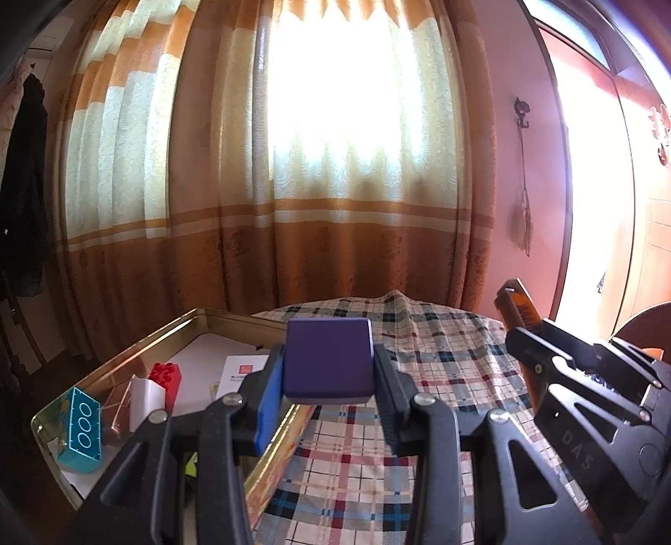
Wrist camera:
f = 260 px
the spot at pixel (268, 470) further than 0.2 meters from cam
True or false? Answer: false
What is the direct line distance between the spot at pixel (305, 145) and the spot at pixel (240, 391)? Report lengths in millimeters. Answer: 699 millimeters
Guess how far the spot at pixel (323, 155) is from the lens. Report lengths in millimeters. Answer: 636 millimeters or so.
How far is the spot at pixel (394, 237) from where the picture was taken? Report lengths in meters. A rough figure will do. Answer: About 0.65 meters.
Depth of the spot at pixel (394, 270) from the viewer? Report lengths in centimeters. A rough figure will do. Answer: Roughly 68 centimeters.
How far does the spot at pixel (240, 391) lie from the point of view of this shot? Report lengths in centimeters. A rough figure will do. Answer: Around 8 centimeters.
